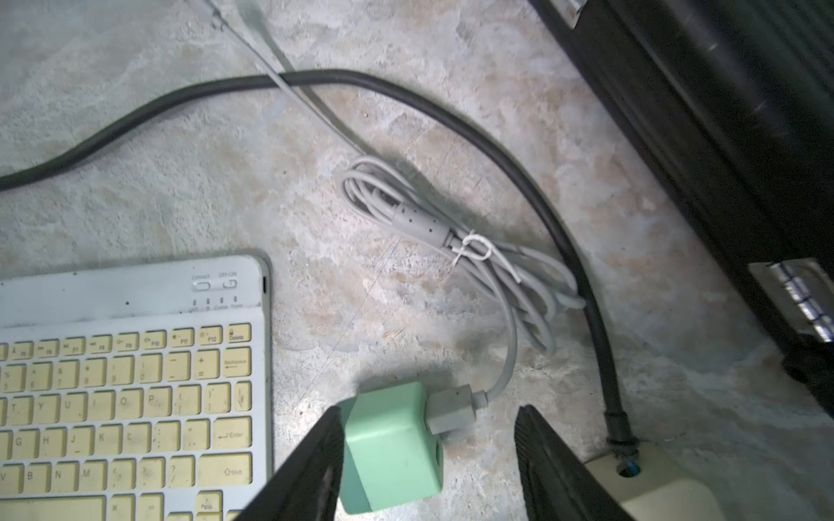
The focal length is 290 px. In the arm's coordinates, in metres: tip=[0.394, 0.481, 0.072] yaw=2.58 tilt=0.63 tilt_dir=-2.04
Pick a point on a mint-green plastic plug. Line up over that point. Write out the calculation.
Mint-green plastic plug: at (393, 446)
Where the gripper would land: (431, 389)
Error right in the image: about -0.016 m
Error up in the image: about -0.020 m
Image right, in the arm's axes = (cos(yaw), sin(yaw)) = (cos(2.58), sin(2.58)) = (-0.846, 0.533)
Image up, in the arm's axes = (-sin(yaw), cos(yaw)) = (-0.533, -0.846)
Move = error right * image right + error up * image up = -0.016 * (-0.846, 0.533) + (-0.020) * (-0.533, -0.846) = (0.024, 0.008) m
New position = tip + move = (0.394, 0.481) + (0.024, 0.008) = (0.418, 0.489) m
Length of the move = sqrt(0.024^2 + 0.008^2) = 0.025 m
Lined up to begin with (within 0.02 m)? 0.025 >= 0.02, so no
